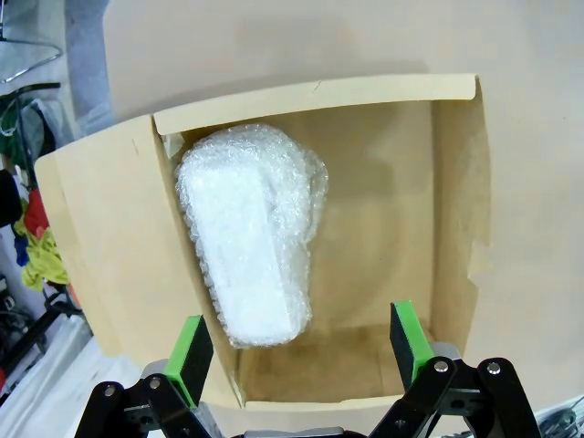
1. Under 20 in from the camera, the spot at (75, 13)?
no
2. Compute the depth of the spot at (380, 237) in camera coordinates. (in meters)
Maybe 0.277 m.
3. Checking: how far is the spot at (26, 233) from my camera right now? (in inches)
Somewhere near 42.6 in.
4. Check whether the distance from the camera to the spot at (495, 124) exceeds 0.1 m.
yes
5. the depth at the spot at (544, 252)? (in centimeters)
Looks like 27.0 cm.
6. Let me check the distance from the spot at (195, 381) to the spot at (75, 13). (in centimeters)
155.9 cm or so.
